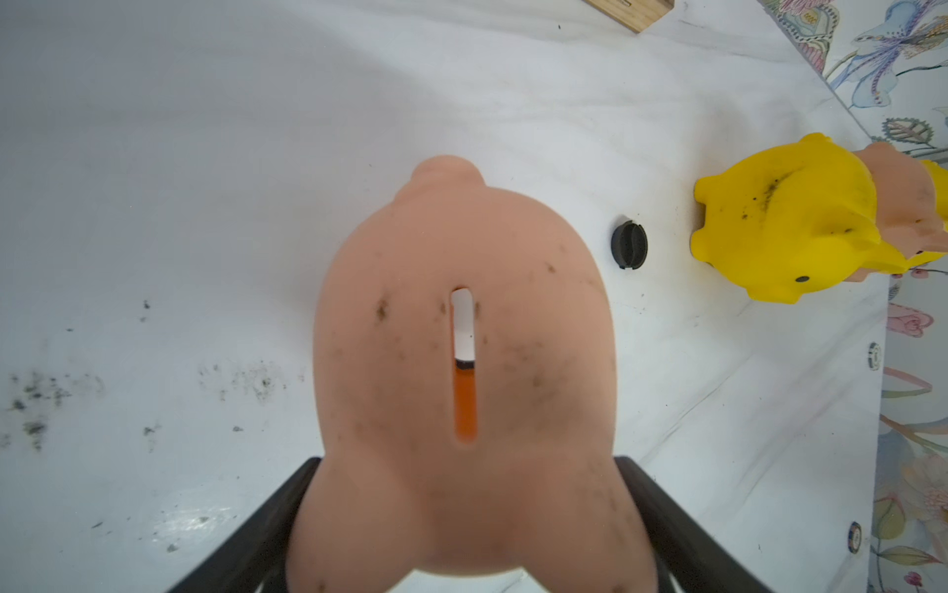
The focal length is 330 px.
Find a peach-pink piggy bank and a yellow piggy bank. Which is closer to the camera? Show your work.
Peach-pink piggy bank: at (485, 487), depth ≈ 7.0 cm
Yellow piggy bank: at (788, 233), depth ≈ 23.2 cm
Compare the depths: 7.0 < 23.2
Answer: peach-pink piggy bank
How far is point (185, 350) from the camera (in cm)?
14.2
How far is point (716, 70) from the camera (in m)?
0.321
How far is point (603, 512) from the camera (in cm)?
6.6
